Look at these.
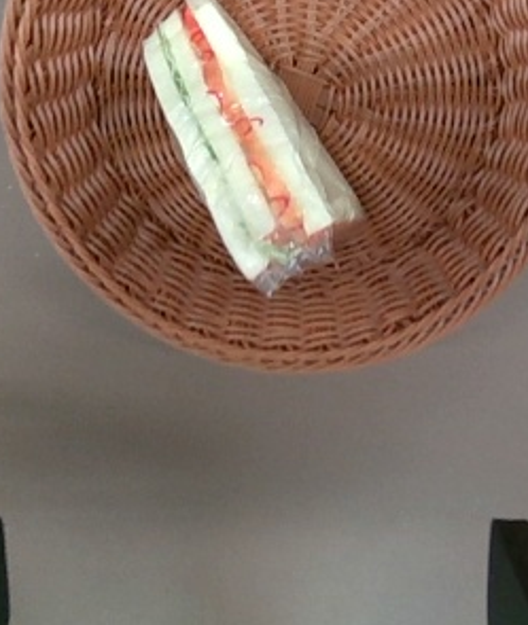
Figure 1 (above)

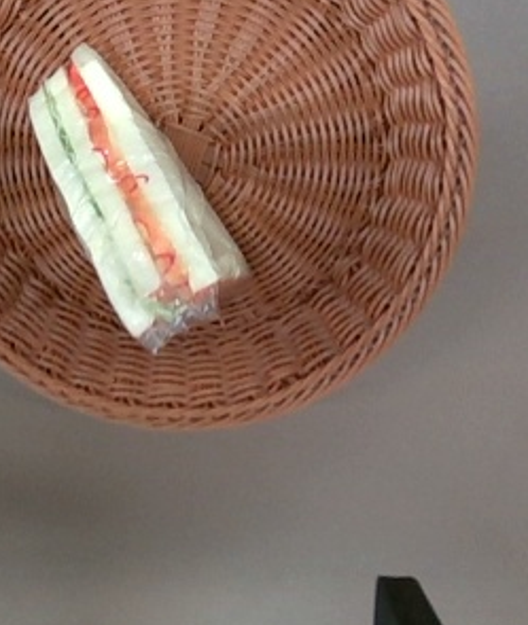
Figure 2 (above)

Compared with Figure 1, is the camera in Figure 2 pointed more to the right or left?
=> Right.
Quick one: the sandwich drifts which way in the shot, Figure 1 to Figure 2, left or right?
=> Left.
